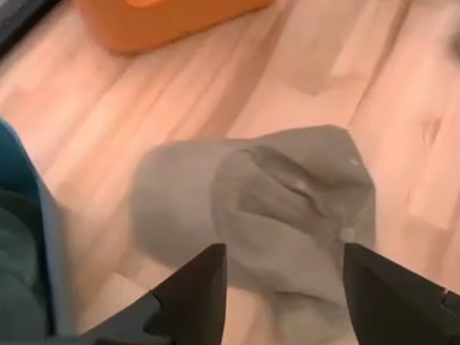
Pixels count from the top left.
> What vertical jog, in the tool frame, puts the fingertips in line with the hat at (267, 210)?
Down: 2.8 inches
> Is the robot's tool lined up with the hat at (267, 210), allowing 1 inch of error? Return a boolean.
False
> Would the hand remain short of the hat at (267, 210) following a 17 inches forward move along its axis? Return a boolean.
False
